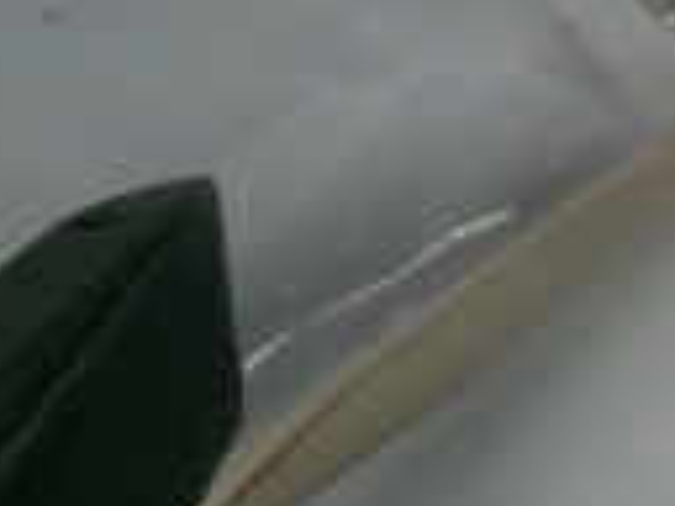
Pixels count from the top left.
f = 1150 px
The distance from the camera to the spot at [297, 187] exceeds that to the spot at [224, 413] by 8.2 cm.
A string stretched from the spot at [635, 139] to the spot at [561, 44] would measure 2.0 cm.
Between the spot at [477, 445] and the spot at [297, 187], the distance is 4.6 cm.
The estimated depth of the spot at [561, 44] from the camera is 18.5 cm.
